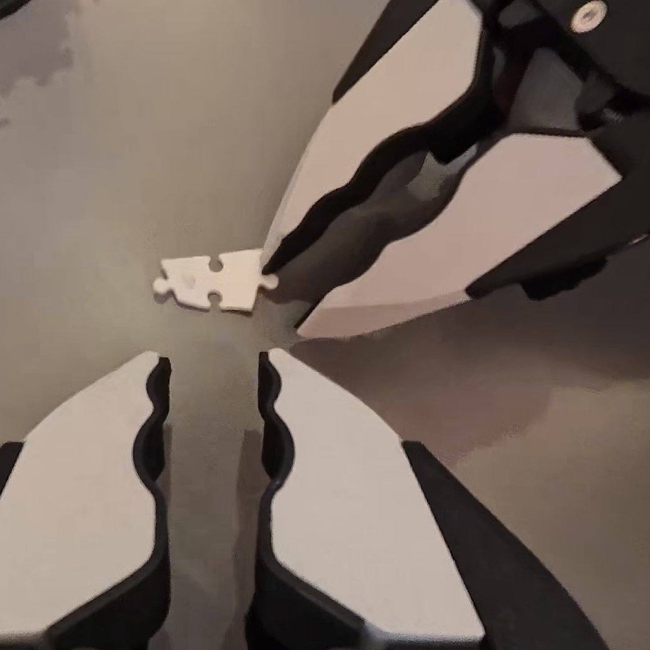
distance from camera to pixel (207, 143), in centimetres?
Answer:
20.9 cm
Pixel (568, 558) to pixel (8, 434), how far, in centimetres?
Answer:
20.2 cm
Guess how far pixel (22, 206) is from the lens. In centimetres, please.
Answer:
17.0 cm
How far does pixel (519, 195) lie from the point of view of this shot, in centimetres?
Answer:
14.7 cm
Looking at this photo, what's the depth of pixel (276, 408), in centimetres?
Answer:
10.0 cm
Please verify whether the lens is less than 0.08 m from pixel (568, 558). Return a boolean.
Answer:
false
